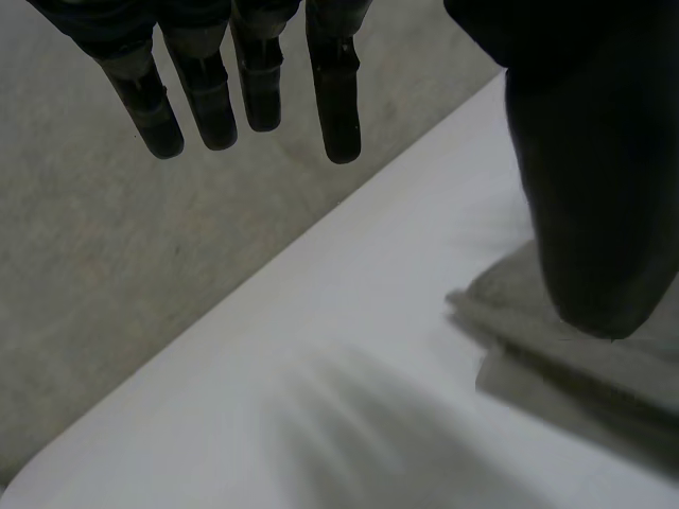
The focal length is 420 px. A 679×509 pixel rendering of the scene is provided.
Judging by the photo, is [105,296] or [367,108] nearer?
[105,296]

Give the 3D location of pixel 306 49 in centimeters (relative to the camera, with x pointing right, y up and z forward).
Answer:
(-5.4, 32.5, 64.4)

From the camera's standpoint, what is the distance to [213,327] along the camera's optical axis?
57.1cm

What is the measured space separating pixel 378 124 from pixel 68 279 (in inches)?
20.76

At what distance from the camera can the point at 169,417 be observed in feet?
1.44

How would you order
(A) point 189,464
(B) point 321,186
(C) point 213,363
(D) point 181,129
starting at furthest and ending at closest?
(B) point 321,186 > (D) point 181,129 > (C) point 213,363 > (A) point 189,464

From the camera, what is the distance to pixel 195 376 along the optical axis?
1.579ft

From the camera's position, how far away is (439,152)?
0.66 metres

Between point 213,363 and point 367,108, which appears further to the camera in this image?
point 367,108

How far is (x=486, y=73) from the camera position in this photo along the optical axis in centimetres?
81.9

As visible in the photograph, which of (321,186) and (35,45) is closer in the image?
(35,45)

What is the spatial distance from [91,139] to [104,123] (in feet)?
0.09

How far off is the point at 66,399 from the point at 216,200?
13.34 inches

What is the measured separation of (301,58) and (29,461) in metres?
0.68

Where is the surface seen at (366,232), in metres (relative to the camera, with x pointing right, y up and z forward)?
(0.035, 0.034, 0.557)

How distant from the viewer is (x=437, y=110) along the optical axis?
776 mm

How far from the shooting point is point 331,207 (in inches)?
27.58

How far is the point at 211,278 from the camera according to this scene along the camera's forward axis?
0.62 metres

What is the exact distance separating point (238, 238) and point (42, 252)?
0.25 meters

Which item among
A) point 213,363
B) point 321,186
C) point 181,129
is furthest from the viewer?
point 321,186

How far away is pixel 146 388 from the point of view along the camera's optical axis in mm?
525

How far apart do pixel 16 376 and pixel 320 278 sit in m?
0.41

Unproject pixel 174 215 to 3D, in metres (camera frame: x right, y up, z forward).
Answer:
(-0.236, 0.060, 0.590)
